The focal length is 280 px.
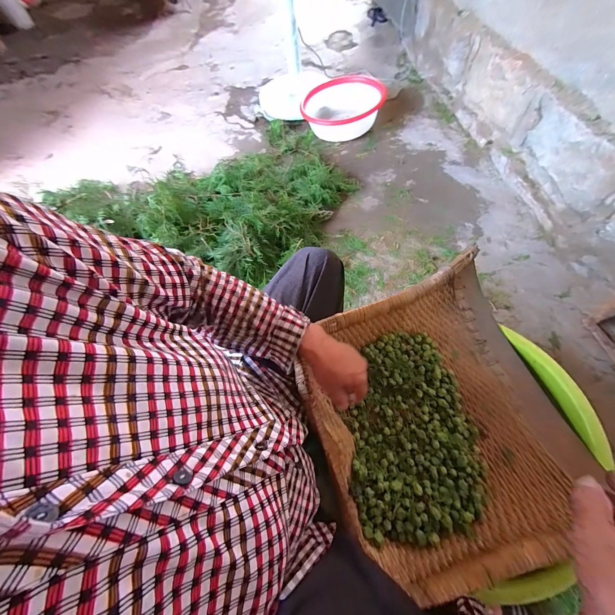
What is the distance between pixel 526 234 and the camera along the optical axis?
0.91 metres

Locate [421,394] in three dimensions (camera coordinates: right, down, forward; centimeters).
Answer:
(20.9, 16.0, 51.9)

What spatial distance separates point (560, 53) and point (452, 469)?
120.7 centimetres

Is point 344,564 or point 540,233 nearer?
point 344,564

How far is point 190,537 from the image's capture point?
7.16 inches

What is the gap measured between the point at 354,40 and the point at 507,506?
2.26 metres

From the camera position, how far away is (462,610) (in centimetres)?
25.4

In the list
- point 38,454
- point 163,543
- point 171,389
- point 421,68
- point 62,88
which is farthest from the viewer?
point 62,88

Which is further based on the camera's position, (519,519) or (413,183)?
(413,183)

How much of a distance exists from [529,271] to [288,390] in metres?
0.84

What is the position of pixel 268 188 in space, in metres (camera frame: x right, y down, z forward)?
(-0.143, -0.432, 1.027)

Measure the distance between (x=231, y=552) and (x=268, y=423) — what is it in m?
0.11

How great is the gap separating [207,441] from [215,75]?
2.05m

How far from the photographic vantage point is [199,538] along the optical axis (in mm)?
186

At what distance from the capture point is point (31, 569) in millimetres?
118

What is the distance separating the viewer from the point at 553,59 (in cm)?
86.3

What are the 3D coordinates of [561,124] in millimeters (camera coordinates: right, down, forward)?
(747, -536, 827)

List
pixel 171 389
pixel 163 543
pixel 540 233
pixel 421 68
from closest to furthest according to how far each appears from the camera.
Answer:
1. pixel 163 543
2. pixel 171 389
3. pixel 540 233
4. pixel 421 68

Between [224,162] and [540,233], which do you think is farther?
[224,162]

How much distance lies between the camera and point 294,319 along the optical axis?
36.8 centimetres

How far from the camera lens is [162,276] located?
0.28 m

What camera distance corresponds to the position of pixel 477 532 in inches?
16.34

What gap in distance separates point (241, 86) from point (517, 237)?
5.053ft
